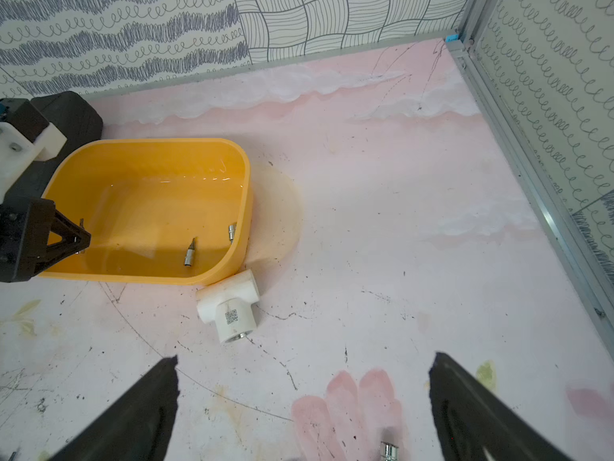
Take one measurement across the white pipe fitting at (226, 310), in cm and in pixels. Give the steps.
Real size ≈ 5.9 cm
Opposite edges: (203, 321), (259, 297)
Size in the image = sqrt((259 - 203)^2 + (321 - 297)^2) = 61 px
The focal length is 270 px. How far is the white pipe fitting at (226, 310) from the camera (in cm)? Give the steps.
Distance from the camera = focal length * real size / size in the image = 270 * 5.9 / 61 = 26.1 cm
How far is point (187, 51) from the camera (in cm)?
46.1
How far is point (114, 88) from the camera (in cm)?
49.9
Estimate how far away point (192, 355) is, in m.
0.286
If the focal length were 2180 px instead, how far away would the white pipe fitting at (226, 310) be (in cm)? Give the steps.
Distance from the camera = focal length * real size / size in the image = 2180 * 5.9 / 61 = 210.9 cm
